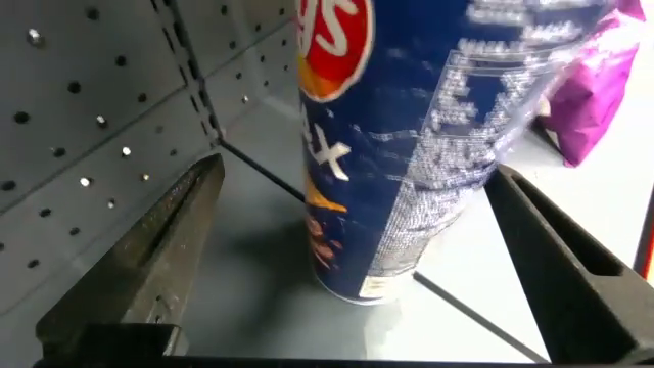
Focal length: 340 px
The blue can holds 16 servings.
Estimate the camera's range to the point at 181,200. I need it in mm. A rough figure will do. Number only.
96
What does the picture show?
A dark blue can with a red logo stands between two dark gripper fingers on a pale surface, with a perforated panel on the left and a shiny magenta package on the right.
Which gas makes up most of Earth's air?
Nitrogen
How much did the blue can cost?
I can't tell its price from the photo.
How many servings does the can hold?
16 servings
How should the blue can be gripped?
Close the fingers gently on both sides and keep it upright, so it isn't dented or tipped over.
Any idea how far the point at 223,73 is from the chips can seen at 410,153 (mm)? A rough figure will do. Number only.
179
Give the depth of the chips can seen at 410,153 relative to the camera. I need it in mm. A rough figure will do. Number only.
82
